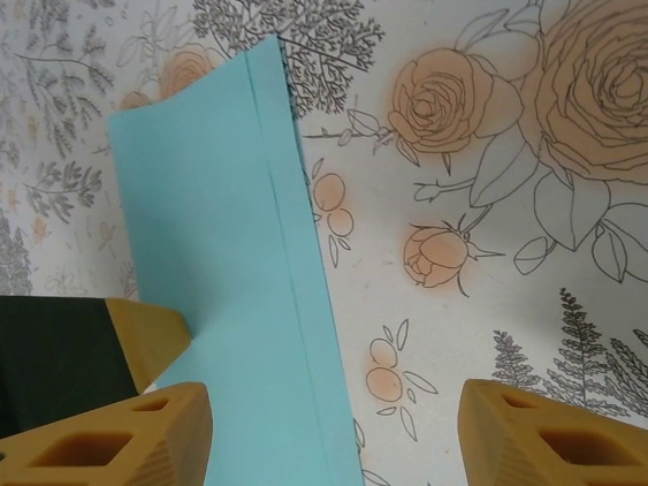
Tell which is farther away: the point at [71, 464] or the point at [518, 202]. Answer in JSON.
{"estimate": "point at [518, 202]"}

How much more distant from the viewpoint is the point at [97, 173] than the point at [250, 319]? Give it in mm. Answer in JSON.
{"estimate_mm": 61}

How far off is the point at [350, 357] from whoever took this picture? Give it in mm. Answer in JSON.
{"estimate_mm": 145}

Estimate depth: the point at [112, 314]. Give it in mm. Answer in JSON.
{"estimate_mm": 160}

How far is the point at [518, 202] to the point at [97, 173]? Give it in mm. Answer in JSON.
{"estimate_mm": 209}

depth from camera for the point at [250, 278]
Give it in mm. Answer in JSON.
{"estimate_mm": 170}

